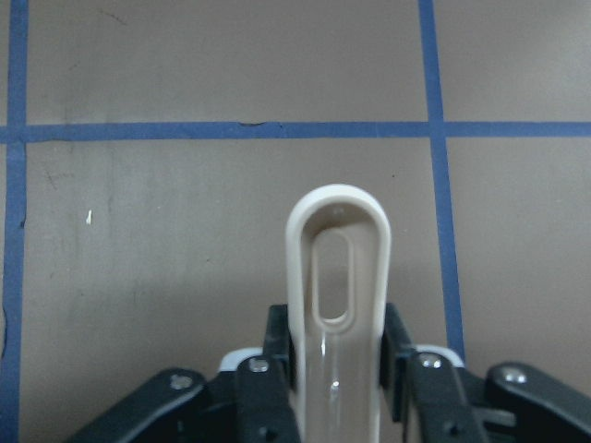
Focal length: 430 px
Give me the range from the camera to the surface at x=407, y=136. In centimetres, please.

25.7

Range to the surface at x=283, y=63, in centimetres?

25.6

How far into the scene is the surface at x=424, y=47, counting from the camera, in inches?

10.5

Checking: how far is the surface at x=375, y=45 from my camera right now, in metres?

0.263

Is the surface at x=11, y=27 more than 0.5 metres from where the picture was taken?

No

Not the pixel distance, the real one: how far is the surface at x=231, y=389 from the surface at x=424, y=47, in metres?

0.236

